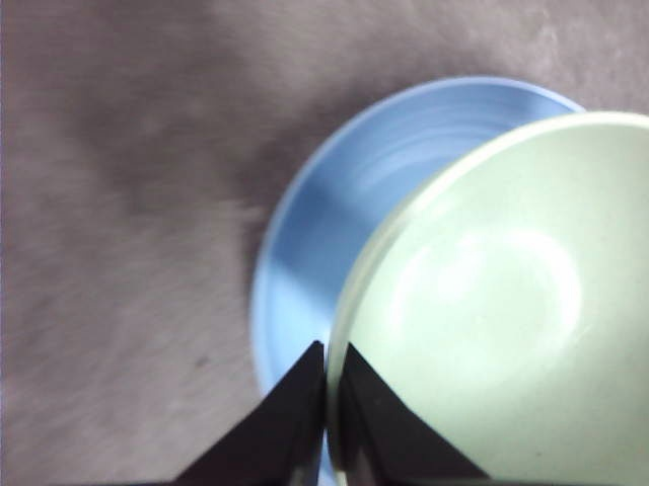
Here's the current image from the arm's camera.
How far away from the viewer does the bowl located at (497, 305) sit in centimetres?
around 16.8 centimetres
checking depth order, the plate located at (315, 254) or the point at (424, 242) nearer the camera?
the point at (424, 242)
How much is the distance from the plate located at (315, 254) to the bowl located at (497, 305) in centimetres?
around 8.0 centimetres
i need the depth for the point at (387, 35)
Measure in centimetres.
around 22.0 centimetres
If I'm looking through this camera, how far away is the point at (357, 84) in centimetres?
around 21.8 centimetres
